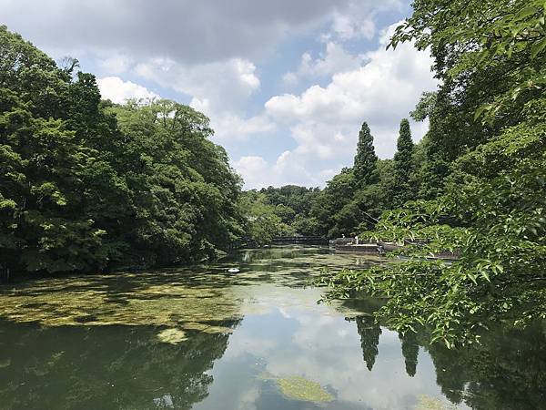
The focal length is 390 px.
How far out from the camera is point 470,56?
4.61m

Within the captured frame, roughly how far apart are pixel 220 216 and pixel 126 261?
11742 mm

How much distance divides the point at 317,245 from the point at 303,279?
38604mm

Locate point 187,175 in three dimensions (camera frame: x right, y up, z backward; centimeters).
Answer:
(-702, 244, -3253)

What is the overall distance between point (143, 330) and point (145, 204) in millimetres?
15099

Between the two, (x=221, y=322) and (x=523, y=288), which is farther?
(x=221, y=322)

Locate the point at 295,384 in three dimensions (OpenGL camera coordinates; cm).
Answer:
(43, -342, -755)

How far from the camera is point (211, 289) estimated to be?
17.6 metres

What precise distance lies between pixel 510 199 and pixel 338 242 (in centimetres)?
4463

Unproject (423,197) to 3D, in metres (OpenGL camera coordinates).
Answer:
(13.01, 0.67, -34.06)

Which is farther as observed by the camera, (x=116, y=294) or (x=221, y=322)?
(x=116, y=294)

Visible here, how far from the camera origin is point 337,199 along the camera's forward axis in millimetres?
56844

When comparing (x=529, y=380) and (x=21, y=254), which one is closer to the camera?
(x=529, y=380)

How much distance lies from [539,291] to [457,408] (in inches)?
159

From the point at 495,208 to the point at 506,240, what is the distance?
19.3 inches

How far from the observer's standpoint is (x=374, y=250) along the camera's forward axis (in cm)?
3891

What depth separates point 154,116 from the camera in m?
36.7

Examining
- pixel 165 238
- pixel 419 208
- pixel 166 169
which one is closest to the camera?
pixel 419 208

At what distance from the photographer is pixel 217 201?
32688 millimetres

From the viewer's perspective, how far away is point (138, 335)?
1027cm

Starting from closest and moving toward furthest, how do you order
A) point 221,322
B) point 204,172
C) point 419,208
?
point 419,208
point 221,322
point 204,172

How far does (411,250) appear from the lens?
164 inches

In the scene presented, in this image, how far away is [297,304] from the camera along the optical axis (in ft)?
50.5
